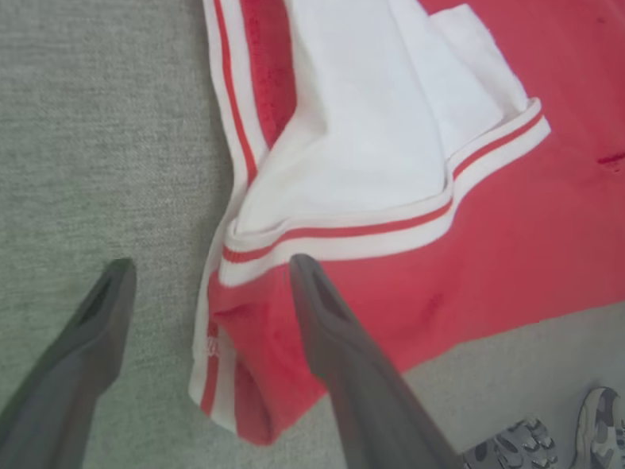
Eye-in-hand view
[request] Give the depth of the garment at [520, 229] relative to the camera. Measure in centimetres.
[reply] 20.3 centimeters
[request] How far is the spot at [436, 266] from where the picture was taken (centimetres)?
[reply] 17.6 centimeters
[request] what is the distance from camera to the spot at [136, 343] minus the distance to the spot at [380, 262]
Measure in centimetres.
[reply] -4.1 centimeters
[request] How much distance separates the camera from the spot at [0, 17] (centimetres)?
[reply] 9.0 centimeters
